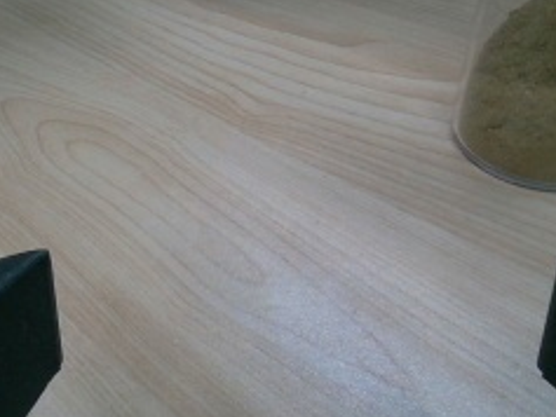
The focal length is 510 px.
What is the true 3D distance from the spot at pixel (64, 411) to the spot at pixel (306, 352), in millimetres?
77 mm
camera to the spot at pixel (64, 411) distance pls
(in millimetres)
150 mm
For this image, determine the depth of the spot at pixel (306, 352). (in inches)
6 in
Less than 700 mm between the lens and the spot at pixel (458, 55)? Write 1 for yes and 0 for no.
1
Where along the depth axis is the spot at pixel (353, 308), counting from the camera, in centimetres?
17 cm
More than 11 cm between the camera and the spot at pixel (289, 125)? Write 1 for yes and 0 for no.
1
